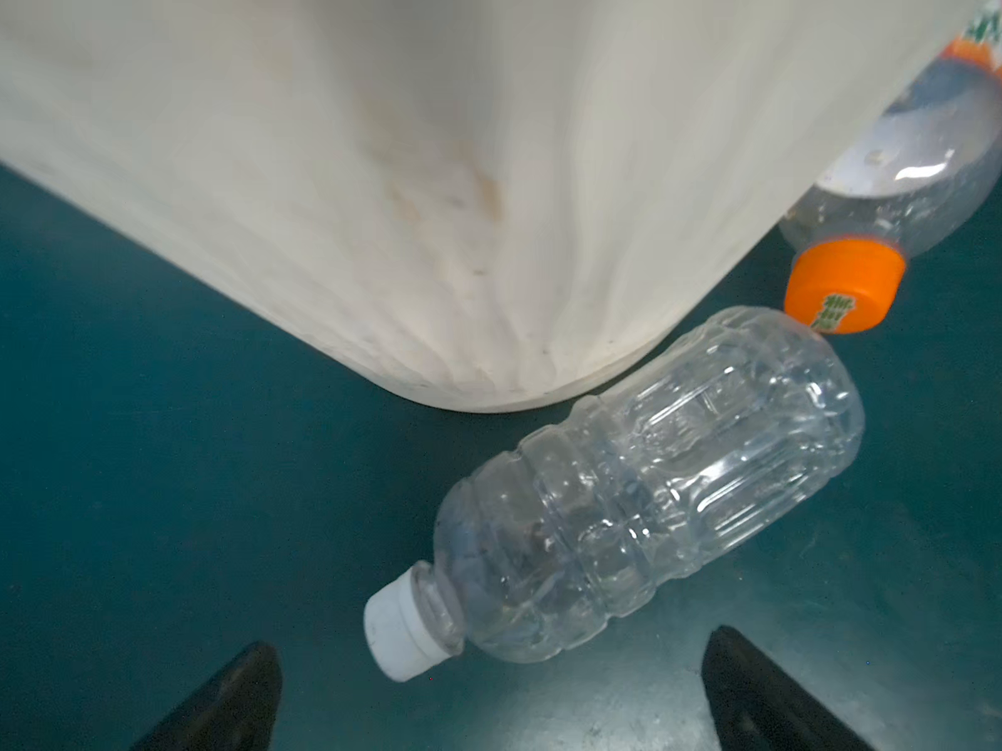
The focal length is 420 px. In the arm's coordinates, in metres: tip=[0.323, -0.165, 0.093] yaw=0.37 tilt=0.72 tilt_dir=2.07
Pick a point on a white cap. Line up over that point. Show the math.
White cap: pixel (404, 629)
Spot straight below the gripper: (489, 630)
Error right in the image: about -0.028 m
Error up in the image: about -0.002 m
Image right, in the arm's axes = (cos(yaw), sin(yaw)) = (cos(0.37), sin(0.37)) = (0.932, 0.362)
Image up, in the arm's axes = (-sin(yaw), cos(yaw)) = (-0.362, 0.932)
Move = error right * image right + error up * image up = -0.028 * (0.932, 0.362) + (-0.002) * (-0.362, 0.932) = (-0.025, -0.012) m
Target = tip + move = (0.323, -0.165) + (-0.025, -0.012) = (0.298, -0.177) m
Length of the move = sqrt((-0.025)^2 + (-0.012)^2) = 0.028 m
Already lined up (within 0.02 m)? 0.028 >= 0.02, so no
